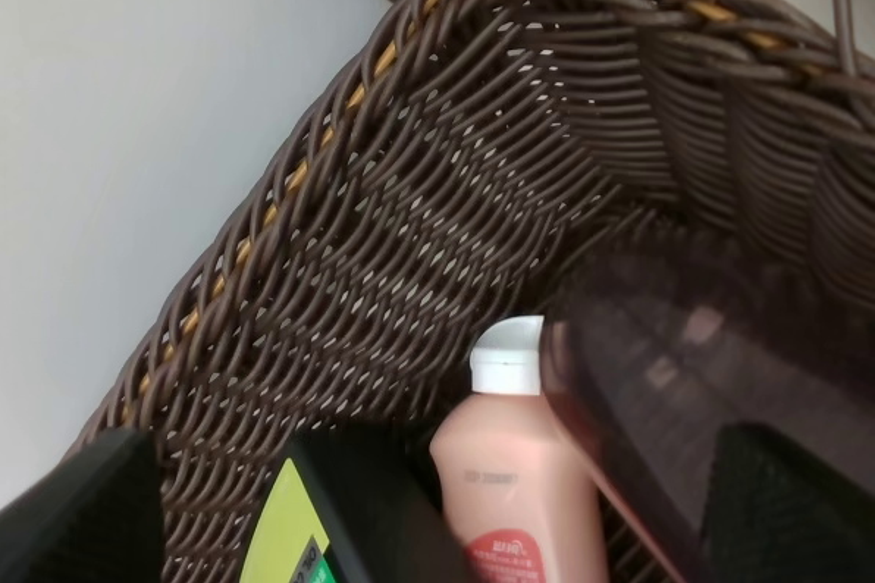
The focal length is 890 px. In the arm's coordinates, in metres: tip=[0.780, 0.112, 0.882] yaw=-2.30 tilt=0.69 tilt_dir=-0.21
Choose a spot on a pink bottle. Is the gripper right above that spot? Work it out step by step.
Pink bottle: pixel (516, 497)
Going straight down, the gripper lands at: (590, 430)
Gap right in the image ~ -0.019 m
Gap up in the image ~ -0.016 m
Image right, in the arm's axes = (cos(yaw), sin(yaw)) = (cos(-2.30), sin(-2.30)) = (-0.666, -0.746)
Image up, in the arm's axes = (-sin(yaw), cos(yaw)) = (0.746, -0.666)
Move = gap right * image right + gap up * image up = -0.019 * (-0.666, -0.746) + (-0.016) * (0.746, -0.666) = (0.001, 0.025) m
Target = tip + move = (0.780, 0.112) + (0.001, 0.025) = (0.781, 0.137) m
Length of the move = sqrt(0.001**2 + 0.025**2) = 0.025 m
Lined up (within 0.02 m)? 0.025 >= 0.02, so no
